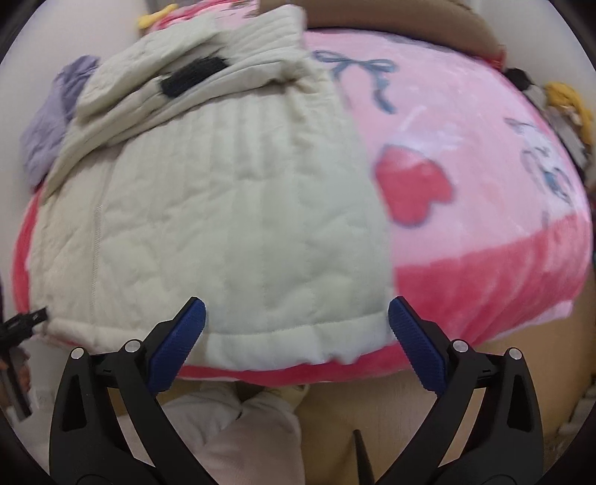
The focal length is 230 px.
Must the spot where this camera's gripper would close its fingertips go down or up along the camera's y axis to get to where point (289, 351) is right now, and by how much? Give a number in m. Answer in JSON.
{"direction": "down", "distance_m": 0.020}

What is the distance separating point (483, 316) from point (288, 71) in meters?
0.28

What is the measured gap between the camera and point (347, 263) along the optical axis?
0.12m

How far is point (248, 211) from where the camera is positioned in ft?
0.48

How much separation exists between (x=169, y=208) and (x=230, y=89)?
0.466 ft

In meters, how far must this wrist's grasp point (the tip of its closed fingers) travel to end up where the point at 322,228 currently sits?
0.04

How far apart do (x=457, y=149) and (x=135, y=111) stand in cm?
35.2

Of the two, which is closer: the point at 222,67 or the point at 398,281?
the point at 398,281

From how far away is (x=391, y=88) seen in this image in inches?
8.32

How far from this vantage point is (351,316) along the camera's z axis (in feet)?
0.36

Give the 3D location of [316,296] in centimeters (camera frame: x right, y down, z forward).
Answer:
(0.9, 3.0, 11.6)

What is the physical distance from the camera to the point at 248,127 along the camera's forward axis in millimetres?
175

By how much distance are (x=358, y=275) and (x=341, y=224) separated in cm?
3.1

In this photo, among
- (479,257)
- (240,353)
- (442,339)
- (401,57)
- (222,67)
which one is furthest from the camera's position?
(401,57)

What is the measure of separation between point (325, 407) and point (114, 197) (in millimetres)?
668

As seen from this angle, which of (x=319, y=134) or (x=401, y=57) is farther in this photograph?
(x=401, y=57)

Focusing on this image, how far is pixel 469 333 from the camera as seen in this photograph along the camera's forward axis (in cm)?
12.1

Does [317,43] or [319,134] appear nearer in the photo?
[319,134]

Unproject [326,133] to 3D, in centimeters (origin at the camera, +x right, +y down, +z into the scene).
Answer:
(2.1, -7.7, 15.6)

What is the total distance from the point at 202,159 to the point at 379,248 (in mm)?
154

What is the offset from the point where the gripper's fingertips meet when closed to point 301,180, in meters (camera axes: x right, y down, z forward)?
(0.001, -0.073, 0.016)

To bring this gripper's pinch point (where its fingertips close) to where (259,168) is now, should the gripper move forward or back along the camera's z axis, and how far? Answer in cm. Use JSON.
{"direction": "forward", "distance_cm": 2.8}

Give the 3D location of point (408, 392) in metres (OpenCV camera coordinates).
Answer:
(0.317, 0.444, 0.489)

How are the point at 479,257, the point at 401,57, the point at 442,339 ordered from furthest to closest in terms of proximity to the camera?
the point at 401,57, the point at 479,257, the point at 442,339

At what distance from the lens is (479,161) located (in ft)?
0.54

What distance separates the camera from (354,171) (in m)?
0.14

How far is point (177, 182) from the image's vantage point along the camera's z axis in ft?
0.56
